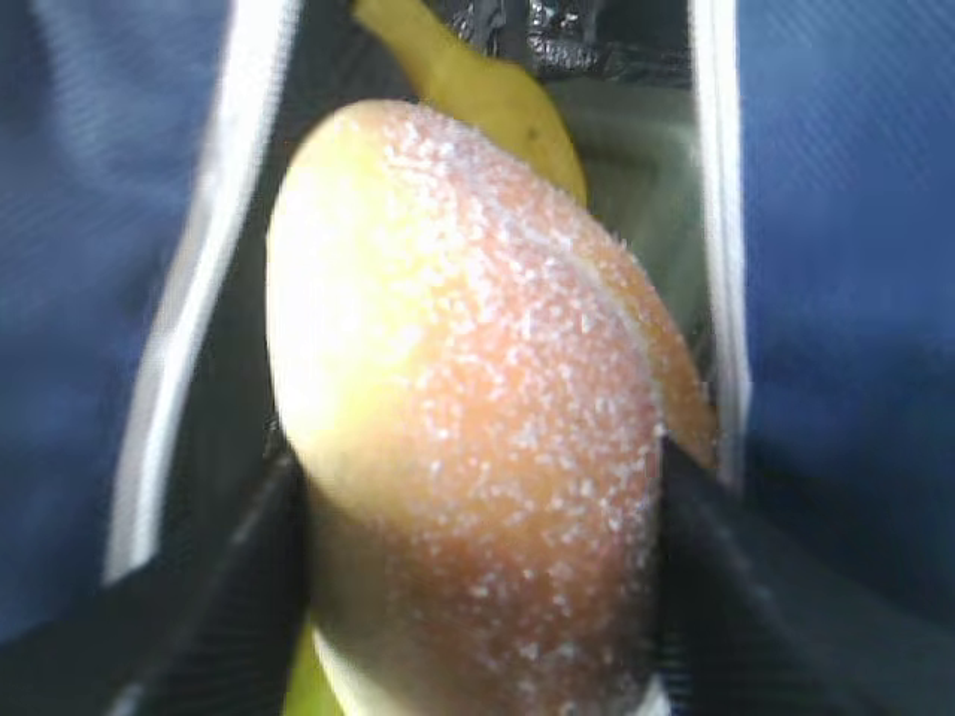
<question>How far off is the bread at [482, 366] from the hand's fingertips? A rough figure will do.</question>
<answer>About 0.04 metres straight-line.</answer>
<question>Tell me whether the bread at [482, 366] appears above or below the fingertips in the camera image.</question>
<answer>In the camera image, the bread at [482, 366] is above the fingertips.</answer>
